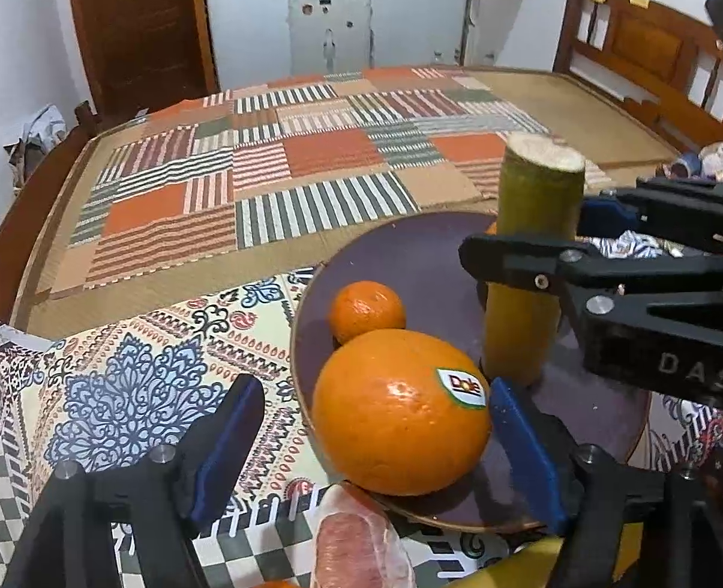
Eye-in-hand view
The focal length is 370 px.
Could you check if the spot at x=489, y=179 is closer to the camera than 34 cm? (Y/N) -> N.
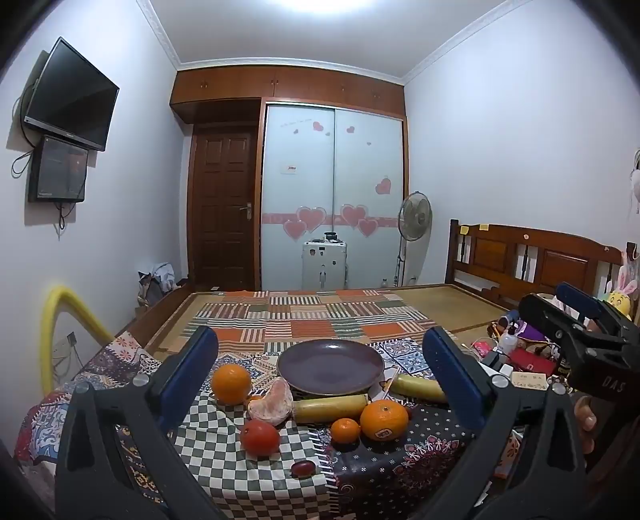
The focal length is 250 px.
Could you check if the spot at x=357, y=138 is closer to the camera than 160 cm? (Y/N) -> N.
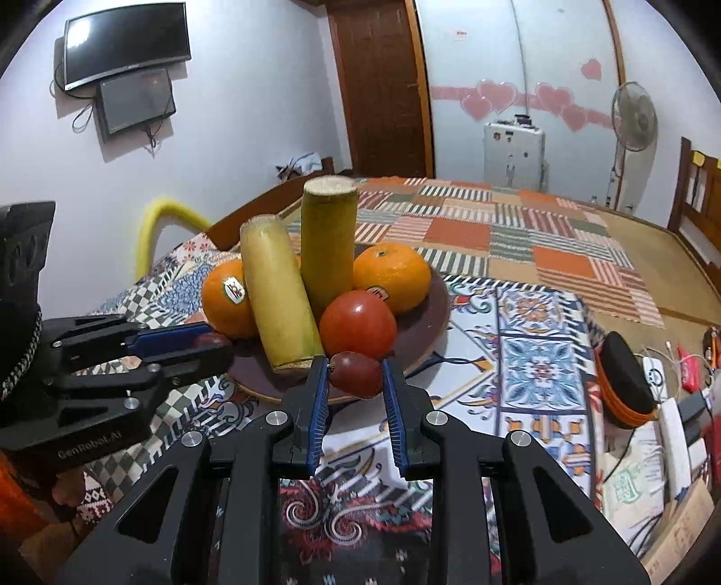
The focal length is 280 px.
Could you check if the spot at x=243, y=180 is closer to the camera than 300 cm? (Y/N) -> Y.
